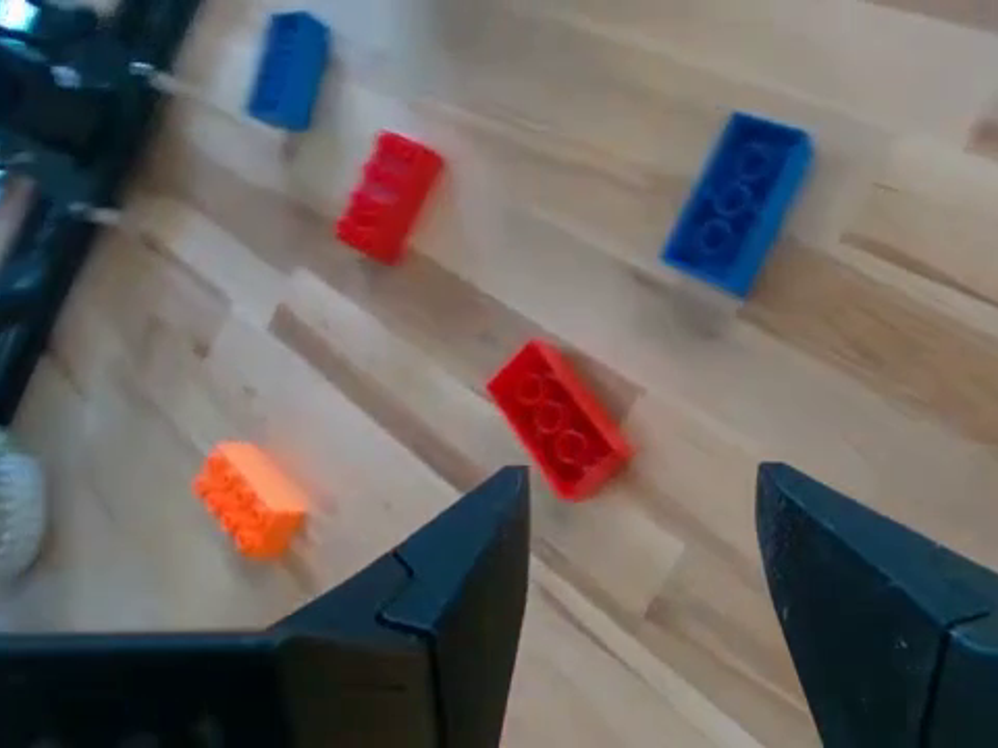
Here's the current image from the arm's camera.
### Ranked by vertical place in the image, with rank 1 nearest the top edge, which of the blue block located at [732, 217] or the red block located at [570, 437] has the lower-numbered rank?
The blue block

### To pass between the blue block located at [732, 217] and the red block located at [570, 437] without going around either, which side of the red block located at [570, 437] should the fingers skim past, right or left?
Right

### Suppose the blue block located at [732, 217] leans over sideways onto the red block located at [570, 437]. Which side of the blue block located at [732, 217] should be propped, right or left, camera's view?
Left

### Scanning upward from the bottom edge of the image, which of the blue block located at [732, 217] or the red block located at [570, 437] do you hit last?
The blue block

